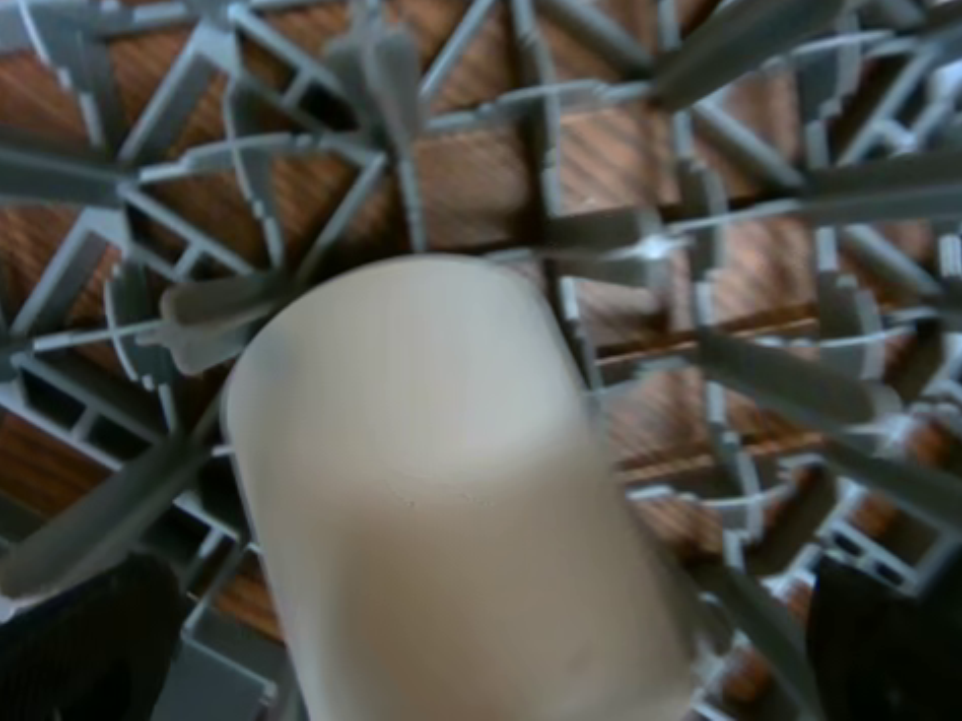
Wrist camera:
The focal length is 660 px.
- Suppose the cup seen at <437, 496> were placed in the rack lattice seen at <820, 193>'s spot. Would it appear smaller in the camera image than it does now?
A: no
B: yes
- B: yes
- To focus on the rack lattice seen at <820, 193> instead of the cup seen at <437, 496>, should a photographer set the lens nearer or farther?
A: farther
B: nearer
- A: farther
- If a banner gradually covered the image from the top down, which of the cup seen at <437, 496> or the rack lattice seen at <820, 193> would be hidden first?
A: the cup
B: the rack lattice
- B: the rack lattice
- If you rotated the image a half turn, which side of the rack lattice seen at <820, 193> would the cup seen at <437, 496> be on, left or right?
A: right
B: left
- A: right
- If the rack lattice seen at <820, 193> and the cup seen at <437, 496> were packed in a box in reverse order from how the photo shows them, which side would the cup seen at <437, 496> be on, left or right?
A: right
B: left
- A: right
